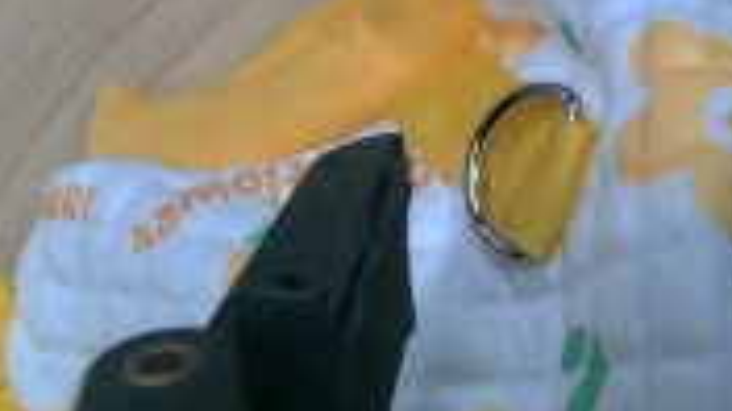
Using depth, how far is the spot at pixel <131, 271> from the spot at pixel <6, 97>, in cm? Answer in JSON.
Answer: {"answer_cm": 7.9}
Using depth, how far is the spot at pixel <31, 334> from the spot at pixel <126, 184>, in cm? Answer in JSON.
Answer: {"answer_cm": 3.1}
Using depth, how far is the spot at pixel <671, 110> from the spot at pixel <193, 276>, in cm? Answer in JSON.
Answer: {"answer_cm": 7.9}
